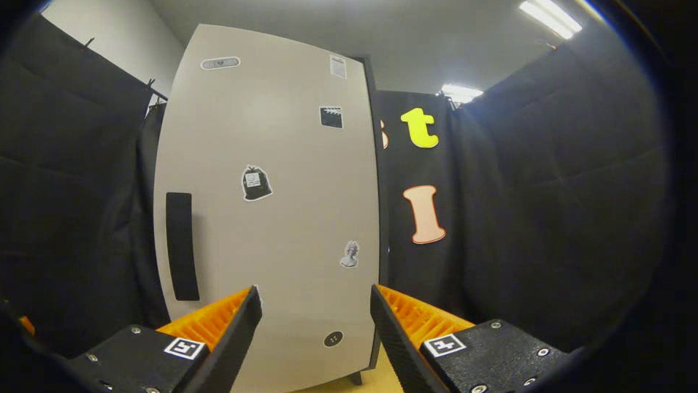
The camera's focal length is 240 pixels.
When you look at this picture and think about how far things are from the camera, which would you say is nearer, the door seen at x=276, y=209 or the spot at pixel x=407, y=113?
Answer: The door seen at x=276, y=209 is nearer the lens.
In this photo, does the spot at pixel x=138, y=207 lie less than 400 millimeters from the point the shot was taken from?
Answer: No
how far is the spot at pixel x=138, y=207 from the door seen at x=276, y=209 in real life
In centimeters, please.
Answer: About 64.7 centimeters apart.
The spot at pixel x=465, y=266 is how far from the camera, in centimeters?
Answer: I'd estimate 100.8 centimeters.
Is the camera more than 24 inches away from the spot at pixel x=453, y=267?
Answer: Yes
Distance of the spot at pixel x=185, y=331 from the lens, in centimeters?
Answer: About 7.5 centimeters from the camera.
